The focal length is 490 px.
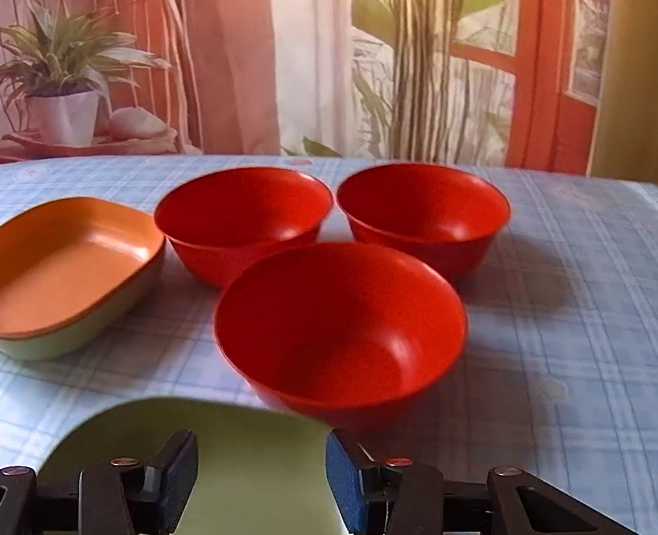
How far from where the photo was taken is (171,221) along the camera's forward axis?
339mm

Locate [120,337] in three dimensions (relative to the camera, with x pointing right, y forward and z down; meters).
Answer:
(-0.133, 0.298, 0.044)

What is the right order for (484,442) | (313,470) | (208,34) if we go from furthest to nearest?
(208,34), (484,442), (313,470)

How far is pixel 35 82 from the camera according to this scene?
0.651m

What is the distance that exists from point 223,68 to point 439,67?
0.276 m

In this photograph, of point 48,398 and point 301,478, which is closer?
point 301,478

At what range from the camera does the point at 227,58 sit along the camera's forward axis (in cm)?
60.7

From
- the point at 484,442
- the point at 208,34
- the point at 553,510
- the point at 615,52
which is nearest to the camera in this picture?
the point at 553,510

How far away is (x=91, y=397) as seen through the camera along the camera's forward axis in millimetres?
255

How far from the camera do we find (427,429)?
24.4 cm

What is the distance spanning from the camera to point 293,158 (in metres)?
0.551

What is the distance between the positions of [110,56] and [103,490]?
27.28 inches

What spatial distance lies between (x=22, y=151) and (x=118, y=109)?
0.233 metres

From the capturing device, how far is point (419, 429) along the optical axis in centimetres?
24.4

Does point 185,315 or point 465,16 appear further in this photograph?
point 465,16

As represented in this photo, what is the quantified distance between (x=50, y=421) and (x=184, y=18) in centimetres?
53.4

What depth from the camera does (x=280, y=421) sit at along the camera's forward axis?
0.676 ft

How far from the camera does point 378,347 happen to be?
0.282 m

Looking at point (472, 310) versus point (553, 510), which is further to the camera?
point (472, 310)

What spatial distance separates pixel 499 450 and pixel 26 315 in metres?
0.316

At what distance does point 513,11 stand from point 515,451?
0.486m

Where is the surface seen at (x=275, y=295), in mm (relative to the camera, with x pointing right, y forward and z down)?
(-30, 278, 15)

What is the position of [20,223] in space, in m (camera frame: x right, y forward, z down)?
(-0.248, 0.351, -0.042)
